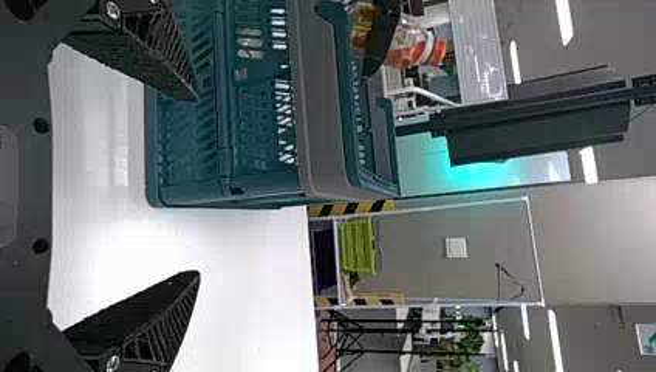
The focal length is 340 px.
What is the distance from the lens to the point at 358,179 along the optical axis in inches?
12.19

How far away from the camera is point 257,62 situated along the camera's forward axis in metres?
0.358

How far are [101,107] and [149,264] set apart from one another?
0.566 ft

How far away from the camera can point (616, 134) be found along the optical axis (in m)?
1.406

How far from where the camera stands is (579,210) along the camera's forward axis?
6.461 feet

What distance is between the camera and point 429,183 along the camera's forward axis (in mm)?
2293

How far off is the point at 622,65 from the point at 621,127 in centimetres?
223.8

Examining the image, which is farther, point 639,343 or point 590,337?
point 590,337

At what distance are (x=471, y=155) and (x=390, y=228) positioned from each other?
0.903 meters

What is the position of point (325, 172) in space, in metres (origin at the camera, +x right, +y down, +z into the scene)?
(-0.007, -0.011, 0.312)

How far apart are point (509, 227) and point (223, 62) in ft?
7.016

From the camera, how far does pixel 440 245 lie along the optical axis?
7.241ft

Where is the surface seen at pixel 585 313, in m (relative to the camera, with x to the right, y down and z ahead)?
(2.428, 1.242, 3.199)

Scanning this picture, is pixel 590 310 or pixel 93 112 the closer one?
pixel 93 112

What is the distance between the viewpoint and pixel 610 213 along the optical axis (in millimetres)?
1918

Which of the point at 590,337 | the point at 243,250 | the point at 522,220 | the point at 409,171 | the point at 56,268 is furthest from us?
the point at 590,337

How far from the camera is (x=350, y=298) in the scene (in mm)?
2120

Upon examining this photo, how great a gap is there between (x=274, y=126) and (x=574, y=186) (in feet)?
7.306

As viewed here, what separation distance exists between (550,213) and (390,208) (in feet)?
3.176

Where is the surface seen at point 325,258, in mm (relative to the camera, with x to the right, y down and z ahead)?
(-47, 466, 2133)

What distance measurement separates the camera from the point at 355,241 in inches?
81.08

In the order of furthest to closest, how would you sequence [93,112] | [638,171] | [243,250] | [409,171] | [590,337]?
[590,337] → [638,171] → [409,171] → [243,250] → [93,112]
